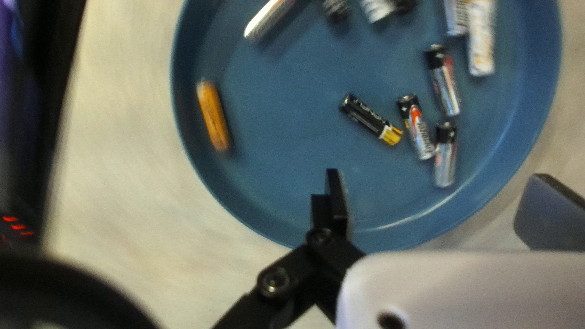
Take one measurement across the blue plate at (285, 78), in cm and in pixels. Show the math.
Physical size ≈ 25.1 cm
Edge pixels: (178, 126), (542, 126)
Size in pixels = 542 − 178 = 364 px
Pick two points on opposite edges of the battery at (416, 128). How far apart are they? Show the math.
Physical size ≈ 5.1 cm
Edge pixels: (405, 95), (427, 159)
Size in pixels = √((427 − 405)² + (159 − 95)²) = 68 px
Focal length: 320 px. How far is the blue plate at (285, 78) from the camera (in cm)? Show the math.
Depth = focal length × physical size / size in pixels = 320 × 25.1 / 364 = 22.1 cm
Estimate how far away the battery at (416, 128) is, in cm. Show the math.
Depth = focal length × physical size / size in pixels = 320 × 5.1 / 68 = 24.0 cm
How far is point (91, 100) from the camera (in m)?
0.24
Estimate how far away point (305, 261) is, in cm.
10.2
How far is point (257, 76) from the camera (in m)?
0.23
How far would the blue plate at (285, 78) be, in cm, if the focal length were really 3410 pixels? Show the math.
Depth = focal length × physical size / size in pixels = 3410 × 25.1 / 364 = 235.1 cm
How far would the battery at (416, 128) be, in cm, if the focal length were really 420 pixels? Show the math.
Depth = focal length × physical size / size in pixels = 420 × 5.1 / 68 = 31.5 cm
